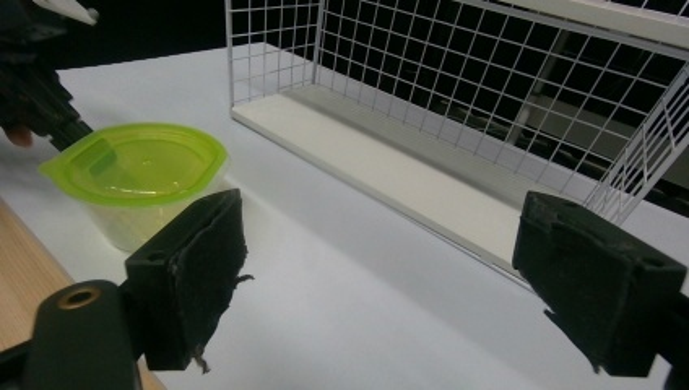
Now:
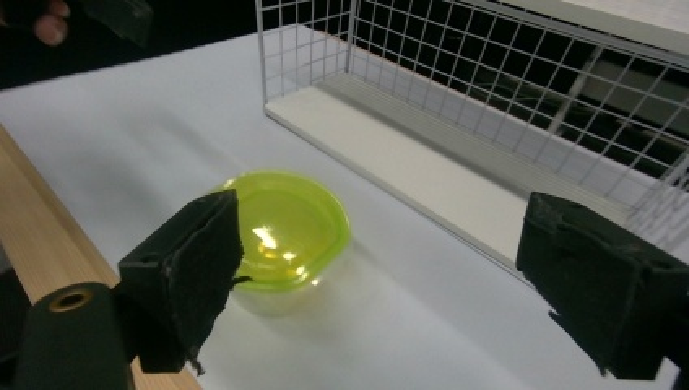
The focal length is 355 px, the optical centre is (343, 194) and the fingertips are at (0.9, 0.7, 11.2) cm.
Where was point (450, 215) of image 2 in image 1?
[422, 208]
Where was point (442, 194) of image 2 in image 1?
[412, 190]
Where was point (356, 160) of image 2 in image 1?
[326, 159]
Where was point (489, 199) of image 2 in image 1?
[457, 194]
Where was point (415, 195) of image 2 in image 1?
[386, 191]
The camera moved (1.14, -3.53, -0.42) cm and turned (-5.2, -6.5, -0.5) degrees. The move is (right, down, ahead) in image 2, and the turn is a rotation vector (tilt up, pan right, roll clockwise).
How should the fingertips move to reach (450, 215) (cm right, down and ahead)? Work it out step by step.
Match in image 1: (422, 208)
Lens distortion: small
Without the rotation = (422, 208) rotated by (5.2, 6.5, 0.5) degrees = (466, 177)
Disparity in y = 177 - 215 = -38 px
Pixels from centre = 177 - 194 = -17 px
Depth = (focal length × move down - pixels from centre × move ahead) / disparity = (355 × (-3.53) - (-17) × (-0.42)) / (-38) = (-1253.15 - 7.14) / (-38) = -1260.29 / (-38) = 33.2 cm
Right of the camera = (x - centre x) × depth / focal length = (450 - 343) × 33.2 / 355 = 10.0 cm
Down from the camera = (y - centre y) × depth / focal length = (215 - 194) × 33.2 / 355 = 2.0 cm
From the fingertips = (right, down, depth) - fingertips = (10.0, 2.0, 33.2) - (0.9, 0.7, 11.2) = (9.1, 1.3, 22.0) cm
Between the fingers? no
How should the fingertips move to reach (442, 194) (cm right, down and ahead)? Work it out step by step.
Match in image 1: (412, 190)
Lens distortion: small
Without the rotation = (412, 190) rotated by (5.2, 6.5, 0.5) degrees = (456, 158)
Disparity in y = 158 - 194 = -36 px
Pixels from centre = 158 - 194 = -36 px
Depth = (focal length × move down - pixels from centre × move ahead) / disparity = (355 × (-3.53) - (-36) × (-0.42)) / (-36) = (-1253.15 - 15.12) / (-36) = -1268.27 / (-36) = 35.2 cm
Right of the camera = (x - centre x) × depth / focal length = (442 - 343) × 35.2 / 355 = 9.8 cm
Down from the camera = (y - centre y) × depth / focal length = (194 - 194) × 35.2 / 355 = 0.0 cm
From the fingertips = (right, down, depth) - fingertips = (9.8, 0.0, 35.2) - (0.9, 0.7, 11.2) = (8.9, -0.7, 24.0) cm
Between the fingers? no
